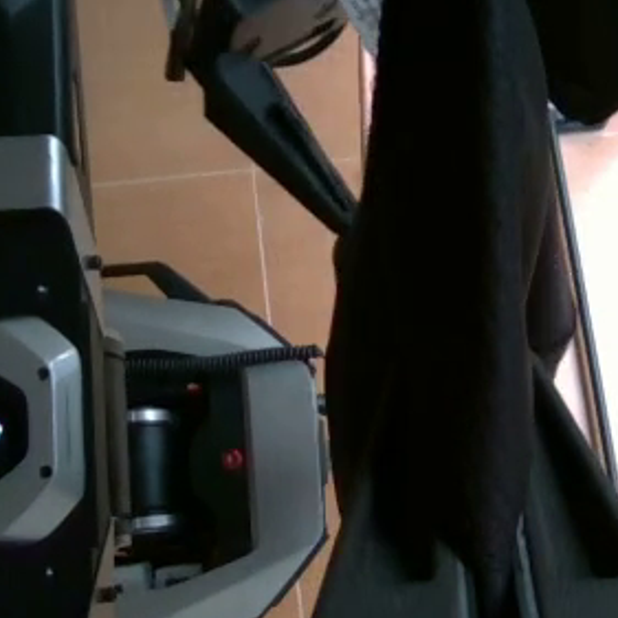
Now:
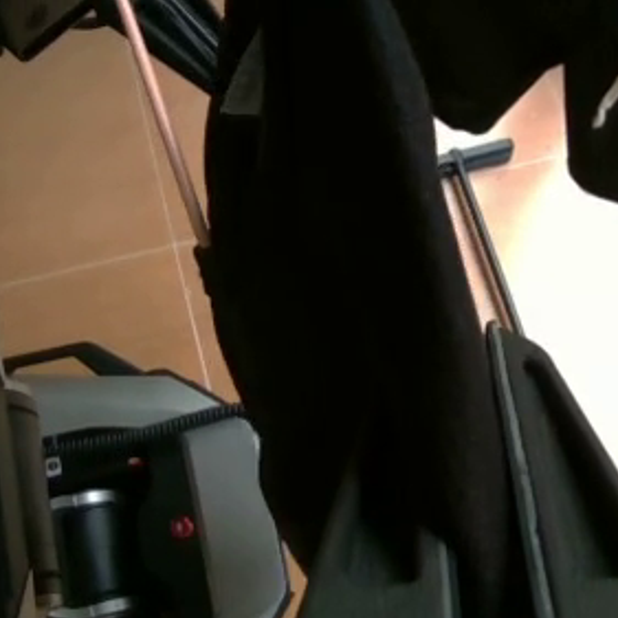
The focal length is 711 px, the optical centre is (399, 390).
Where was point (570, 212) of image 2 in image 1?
out of view
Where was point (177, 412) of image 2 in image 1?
[240, 346]
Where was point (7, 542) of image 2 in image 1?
[96, 493]
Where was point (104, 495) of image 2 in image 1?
[161, 415]
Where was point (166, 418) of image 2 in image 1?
[229, 352]
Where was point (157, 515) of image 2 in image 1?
[210, 445]
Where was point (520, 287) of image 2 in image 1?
[592, 262]
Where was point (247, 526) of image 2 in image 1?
[294, 467]
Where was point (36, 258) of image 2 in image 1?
[116, 163]
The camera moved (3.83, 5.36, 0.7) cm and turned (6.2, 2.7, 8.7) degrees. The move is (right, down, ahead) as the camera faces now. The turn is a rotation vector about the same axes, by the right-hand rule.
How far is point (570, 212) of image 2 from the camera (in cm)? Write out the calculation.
Match in image 1: out of view, so can't triangulate
Depth ≈ 134.7 cm
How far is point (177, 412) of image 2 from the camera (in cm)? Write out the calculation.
Match in image 1: (240, 346)
Lens distortion: small
Corrected for the turn = (240, 346) rotated by (-6.2, -2.7, -8.7) degrees = (205, 450)
Parallax in y = 450 - 412 = 38 px
Pixels from centre = 450 - 390 = 60 px
Depth = (focal length × move down - pixels from centre × move ahead) / parallax = (711 × 5.36 - 60 × 0.7) / 38 = (3810.96 - 42) / 38 = 3768.96 / 38 = 99.2 cm
